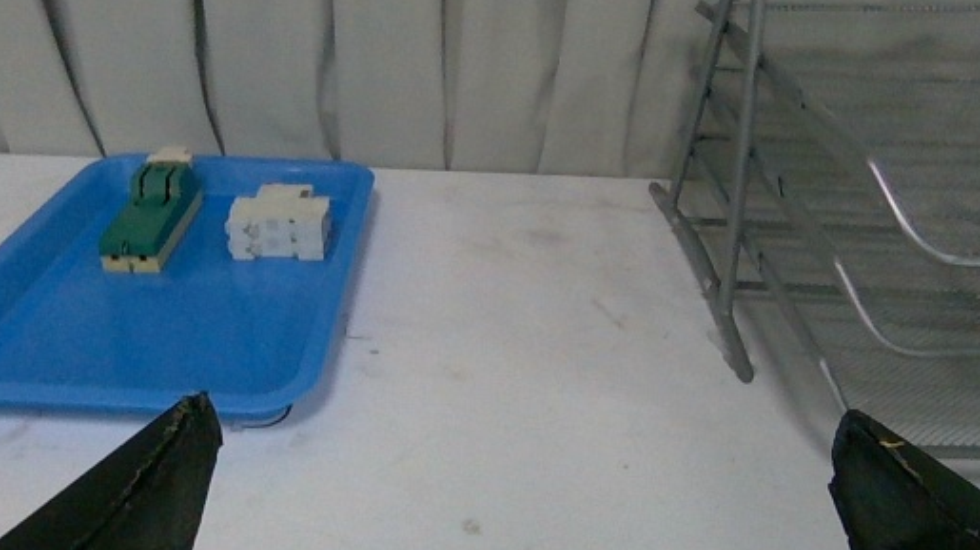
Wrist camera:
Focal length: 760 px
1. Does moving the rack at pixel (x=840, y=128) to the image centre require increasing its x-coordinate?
no
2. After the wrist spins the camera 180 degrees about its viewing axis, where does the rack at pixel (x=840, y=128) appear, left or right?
left
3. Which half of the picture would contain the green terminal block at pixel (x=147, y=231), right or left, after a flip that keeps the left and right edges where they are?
left
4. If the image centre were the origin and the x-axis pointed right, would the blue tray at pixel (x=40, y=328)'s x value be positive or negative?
negative
